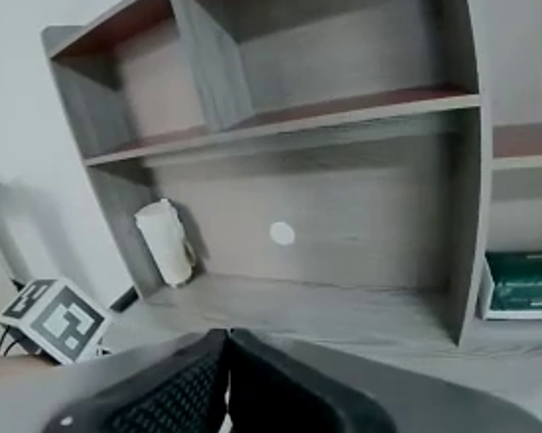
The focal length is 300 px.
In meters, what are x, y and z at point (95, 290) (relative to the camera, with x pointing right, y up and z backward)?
(-0.631, -0.286, -0.970)

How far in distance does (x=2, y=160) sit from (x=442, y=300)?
4.573ft

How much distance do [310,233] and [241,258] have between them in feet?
0.556

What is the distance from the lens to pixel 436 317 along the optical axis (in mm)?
442

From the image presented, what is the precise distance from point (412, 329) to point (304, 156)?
1.032ft

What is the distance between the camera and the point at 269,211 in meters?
0.540

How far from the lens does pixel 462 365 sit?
0.359 m

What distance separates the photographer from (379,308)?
19.31 inches

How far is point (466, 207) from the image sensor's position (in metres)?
0.350

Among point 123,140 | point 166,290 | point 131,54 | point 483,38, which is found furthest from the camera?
point 166,290

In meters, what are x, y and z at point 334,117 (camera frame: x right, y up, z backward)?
(0.069, 0.105, -0.308)

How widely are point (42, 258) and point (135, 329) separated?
89.4 cm

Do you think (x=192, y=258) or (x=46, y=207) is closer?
(x=192, y=258)

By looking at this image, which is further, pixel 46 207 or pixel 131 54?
pixel 46 207

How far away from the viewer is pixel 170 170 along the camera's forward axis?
574mm

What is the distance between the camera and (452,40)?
0.290 metres

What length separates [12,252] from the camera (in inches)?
48.81

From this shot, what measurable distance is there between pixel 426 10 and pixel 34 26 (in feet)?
2.753

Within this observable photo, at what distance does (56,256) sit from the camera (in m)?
0.991

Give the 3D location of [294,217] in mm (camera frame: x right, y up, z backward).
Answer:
(42, -2, -527)

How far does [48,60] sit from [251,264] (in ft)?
1.827

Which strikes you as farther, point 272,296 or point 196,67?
point 272,296

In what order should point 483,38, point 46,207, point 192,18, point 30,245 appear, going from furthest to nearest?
point 30,245 > point 46,207 > point 192,18 > point 483,38
